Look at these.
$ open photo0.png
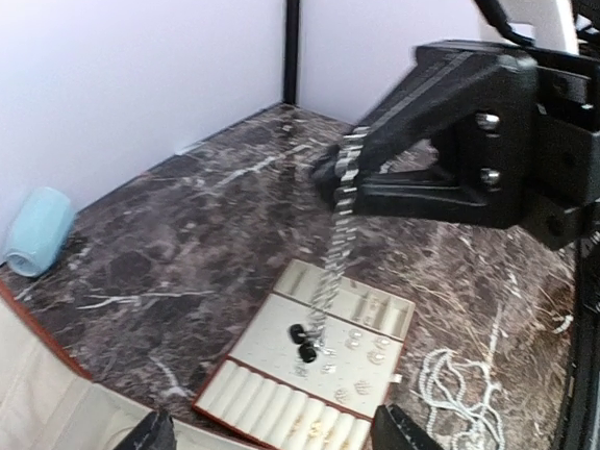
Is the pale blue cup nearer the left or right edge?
left
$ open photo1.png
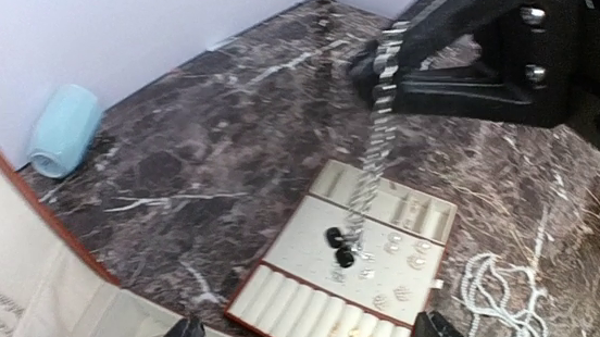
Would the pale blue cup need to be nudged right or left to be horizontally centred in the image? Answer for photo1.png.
right
